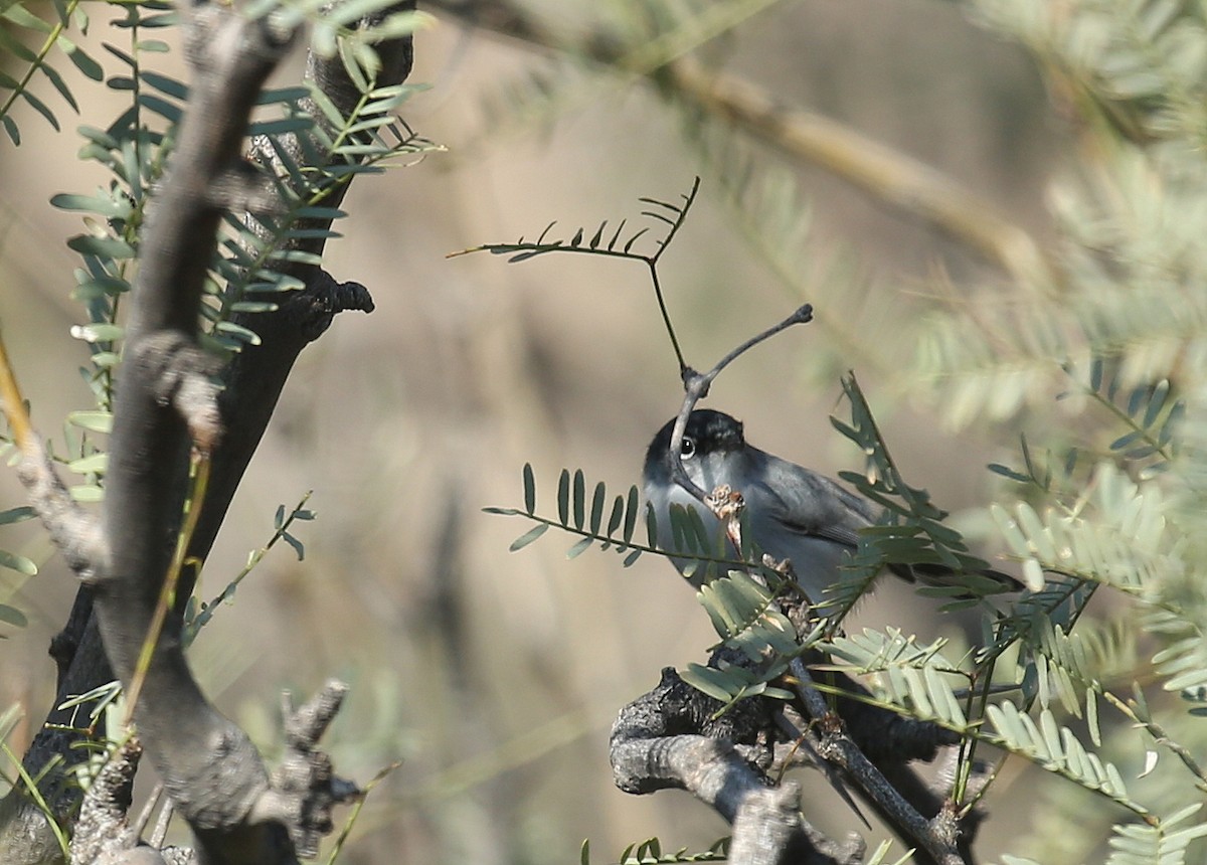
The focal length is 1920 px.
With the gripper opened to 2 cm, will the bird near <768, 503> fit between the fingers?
no
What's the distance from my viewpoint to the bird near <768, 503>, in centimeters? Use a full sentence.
The camera is separated from the bird near <768, 503> by 47.5 cm.
